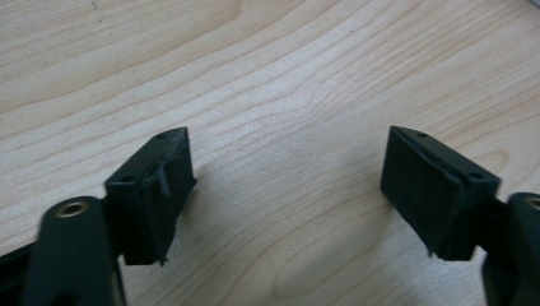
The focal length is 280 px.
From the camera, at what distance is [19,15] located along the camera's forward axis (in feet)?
0.463

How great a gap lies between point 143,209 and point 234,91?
2.85 inches

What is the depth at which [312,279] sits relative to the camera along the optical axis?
0.092 m

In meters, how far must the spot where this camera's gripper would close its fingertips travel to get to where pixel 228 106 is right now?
0.030

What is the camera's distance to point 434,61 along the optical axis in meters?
0.131

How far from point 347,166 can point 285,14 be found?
87mm

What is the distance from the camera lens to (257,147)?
11.2cm

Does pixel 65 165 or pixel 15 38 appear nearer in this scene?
pixel 65 165

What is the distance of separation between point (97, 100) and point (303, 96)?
0.091 meters

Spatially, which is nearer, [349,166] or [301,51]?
[349,166]

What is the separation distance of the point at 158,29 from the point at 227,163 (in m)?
0.082

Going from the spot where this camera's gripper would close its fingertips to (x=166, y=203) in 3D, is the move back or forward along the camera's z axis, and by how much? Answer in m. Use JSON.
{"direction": "back", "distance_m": 0.033}

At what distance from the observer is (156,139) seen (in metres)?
0.086

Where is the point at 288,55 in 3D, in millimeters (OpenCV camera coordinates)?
(9, -47, 132)

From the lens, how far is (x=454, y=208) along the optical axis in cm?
6.6

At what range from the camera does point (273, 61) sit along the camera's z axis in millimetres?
130

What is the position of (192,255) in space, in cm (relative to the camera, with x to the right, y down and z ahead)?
(-2.7, 3.5, 9.5)

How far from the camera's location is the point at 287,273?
0.305 ft

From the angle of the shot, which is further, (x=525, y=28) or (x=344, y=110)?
(x=525, y=28)

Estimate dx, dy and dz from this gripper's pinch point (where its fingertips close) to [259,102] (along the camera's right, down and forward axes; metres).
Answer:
(-0.009, -0.017, 0.013)

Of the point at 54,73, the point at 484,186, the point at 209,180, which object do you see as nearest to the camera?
the point at 484,186

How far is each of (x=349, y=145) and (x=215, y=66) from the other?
0.071 meters

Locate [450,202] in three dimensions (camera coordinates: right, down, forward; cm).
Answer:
(4.4, 1.2, 6.6)

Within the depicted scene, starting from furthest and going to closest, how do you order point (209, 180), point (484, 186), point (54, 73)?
point (54, 73) → point (209, 180) → point (484, 186)

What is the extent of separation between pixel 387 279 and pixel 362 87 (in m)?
0.079

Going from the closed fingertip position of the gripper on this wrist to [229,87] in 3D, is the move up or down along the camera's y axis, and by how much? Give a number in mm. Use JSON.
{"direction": "up", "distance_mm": 25}

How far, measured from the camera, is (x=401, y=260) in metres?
0.095
